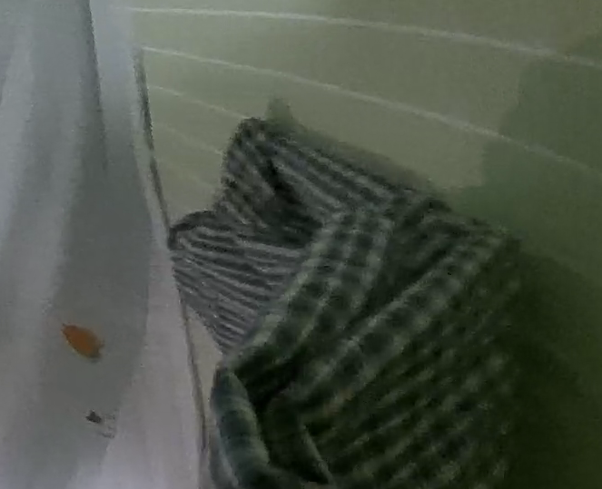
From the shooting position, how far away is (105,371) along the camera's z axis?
2.412 ft

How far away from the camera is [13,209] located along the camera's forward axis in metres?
0.618

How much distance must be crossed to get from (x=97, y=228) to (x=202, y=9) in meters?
0.294

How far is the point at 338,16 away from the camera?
1.104ft

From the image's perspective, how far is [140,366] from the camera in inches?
29.88

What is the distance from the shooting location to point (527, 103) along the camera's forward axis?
243mm

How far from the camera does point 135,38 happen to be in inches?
24.26

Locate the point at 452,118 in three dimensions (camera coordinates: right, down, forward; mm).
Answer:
(66, -56, 285)

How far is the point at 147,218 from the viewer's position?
2.330ft

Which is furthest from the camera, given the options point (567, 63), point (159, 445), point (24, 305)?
point (159, 445)

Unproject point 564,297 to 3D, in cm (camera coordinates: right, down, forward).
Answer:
(10.4, 1.7, 25.1)

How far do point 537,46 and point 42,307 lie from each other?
57.7 cm

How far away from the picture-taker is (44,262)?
65.5 centimetres

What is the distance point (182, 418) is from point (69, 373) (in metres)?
0.154

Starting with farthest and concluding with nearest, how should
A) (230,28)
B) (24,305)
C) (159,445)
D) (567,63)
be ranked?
(159,445) → (24,305) → (230,28) → (567,63)

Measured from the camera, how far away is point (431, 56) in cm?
28.5

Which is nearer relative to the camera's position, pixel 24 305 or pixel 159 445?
pixel 24 305

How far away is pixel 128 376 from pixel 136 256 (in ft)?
0.485

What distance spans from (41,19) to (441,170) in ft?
1.488

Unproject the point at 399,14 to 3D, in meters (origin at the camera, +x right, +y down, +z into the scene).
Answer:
(0.046, -0.106, 0.296)

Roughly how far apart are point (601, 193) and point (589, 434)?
98 millimetres
